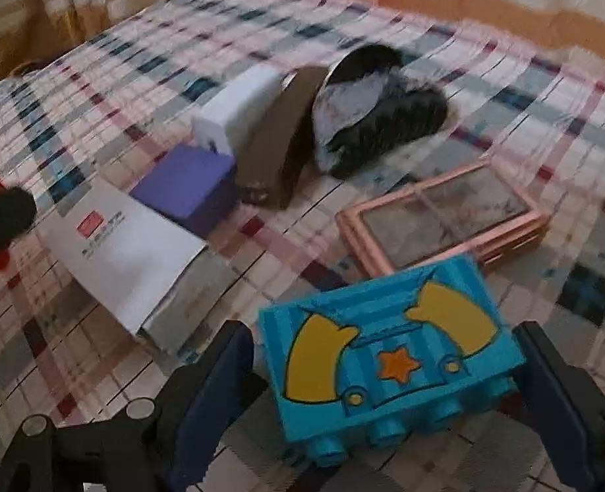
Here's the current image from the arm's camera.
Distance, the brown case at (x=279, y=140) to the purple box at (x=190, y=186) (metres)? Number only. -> 0.042
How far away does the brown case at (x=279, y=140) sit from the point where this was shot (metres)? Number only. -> 0.165
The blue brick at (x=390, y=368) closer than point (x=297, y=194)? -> Yes.
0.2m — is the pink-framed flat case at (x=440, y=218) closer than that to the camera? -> Yes.
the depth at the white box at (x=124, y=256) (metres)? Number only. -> 0.137
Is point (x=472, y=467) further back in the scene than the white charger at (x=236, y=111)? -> No.
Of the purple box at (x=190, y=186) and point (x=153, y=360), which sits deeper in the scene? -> purple box at (x=190, y=186)
